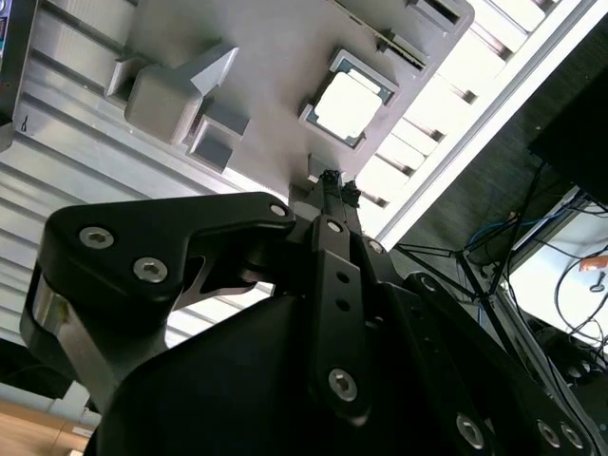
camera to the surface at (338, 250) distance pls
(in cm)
approximately 11.1cm
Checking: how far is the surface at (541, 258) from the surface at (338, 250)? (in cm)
approximately 142.4cm
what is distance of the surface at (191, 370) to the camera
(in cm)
approximately 6.2cm
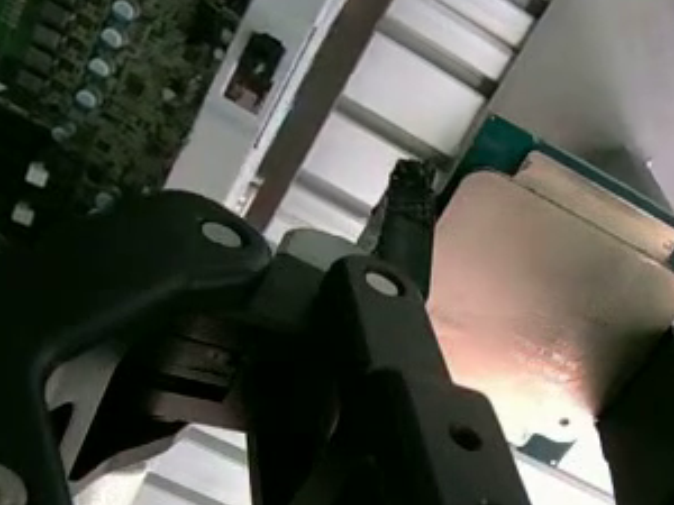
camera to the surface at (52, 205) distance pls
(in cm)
approximately 41.4cm
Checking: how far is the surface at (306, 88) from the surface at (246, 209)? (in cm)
approximately 5.9cm
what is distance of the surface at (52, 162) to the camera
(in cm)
approximately 40.9cm
